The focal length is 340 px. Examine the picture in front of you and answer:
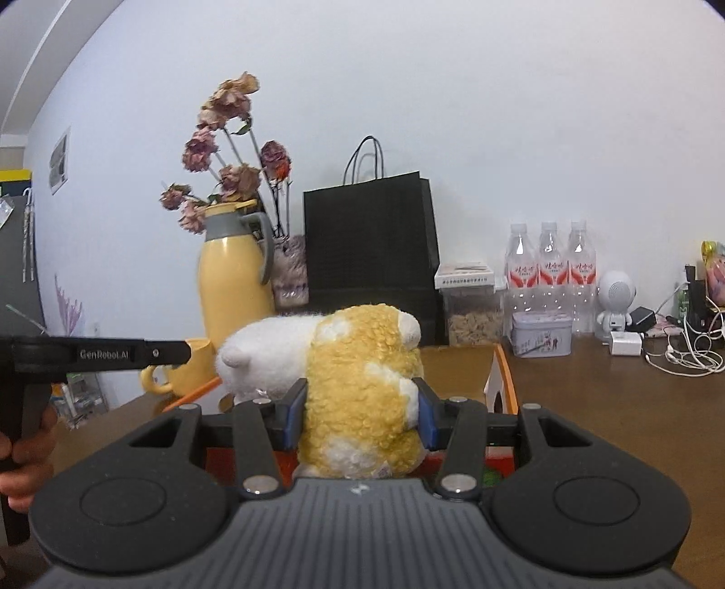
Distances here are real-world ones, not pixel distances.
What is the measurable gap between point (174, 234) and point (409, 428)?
106.1 centimetres

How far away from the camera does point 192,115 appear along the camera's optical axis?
0.836m

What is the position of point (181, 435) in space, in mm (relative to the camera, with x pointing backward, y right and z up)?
(-70, -44, -33)

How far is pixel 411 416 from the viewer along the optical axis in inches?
4.46

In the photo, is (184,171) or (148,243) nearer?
(184,171)

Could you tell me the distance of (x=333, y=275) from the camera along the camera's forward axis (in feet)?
2.132

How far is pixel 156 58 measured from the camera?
859mm

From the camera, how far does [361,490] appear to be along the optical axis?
0.055m

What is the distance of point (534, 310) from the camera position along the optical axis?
1.882 feet

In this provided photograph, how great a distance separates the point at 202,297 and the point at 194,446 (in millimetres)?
553

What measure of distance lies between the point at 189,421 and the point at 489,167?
2.199 ft

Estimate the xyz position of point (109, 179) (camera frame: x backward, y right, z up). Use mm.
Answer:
(-1056, -1055, 516)

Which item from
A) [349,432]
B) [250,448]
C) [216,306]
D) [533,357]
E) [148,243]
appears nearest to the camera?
[250,448]

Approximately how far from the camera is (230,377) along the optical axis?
15.8 cm

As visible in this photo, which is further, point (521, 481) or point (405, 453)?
point (405, 453)

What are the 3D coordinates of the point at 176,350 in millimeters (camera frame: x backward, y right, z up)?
(-183, -112, -29)

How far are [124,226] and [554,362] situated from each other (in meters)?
1.408

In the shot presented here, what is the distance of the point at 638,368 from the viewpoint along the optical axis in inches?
15.02

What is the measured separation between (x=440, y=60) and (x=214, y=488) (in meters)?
0.786

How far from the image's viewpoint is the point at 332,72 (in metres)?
0.662

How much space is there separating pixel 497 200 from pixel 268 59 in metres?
0.694

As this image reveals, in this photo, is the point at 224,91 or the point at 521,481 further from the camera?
the point at 224,91

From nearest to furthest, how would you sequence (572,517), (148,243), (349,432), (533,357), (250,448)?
(572,517) < (250,448) < (349,432) < (533,357) < (148,243)
